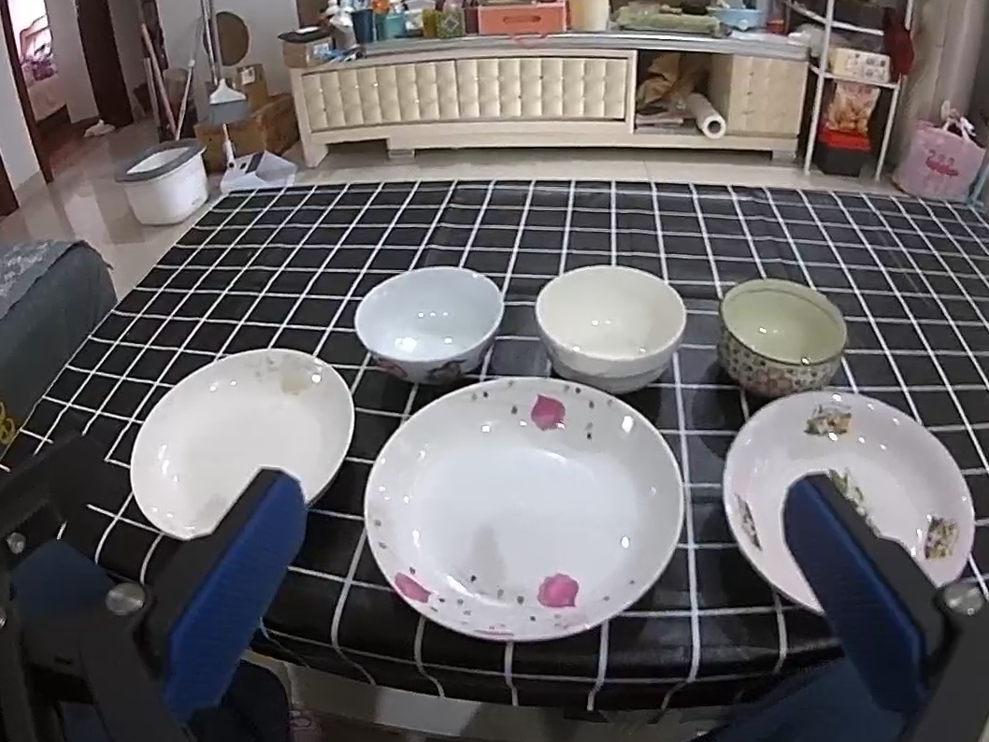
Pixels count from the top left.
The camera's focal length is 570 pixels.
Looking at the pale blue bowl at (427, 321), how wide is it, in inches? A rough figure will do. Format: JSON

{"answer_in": 4}

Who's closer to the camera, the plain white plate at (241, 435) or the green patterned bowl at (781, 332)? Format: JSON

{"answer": "plain white plate"}

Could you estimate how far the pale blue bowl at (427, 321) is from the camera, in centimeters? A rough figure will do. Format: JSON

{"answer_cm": 44}

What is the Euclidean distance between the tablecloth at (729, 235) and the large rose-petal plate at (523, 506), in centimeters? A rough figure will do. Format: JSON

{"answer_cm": 39}

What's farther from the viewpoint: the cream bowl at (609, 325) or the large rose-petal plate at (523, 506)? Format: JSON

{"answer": "cream bowl"}

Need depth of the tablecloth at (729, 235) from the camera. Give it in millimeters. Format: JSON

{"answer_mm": 589}

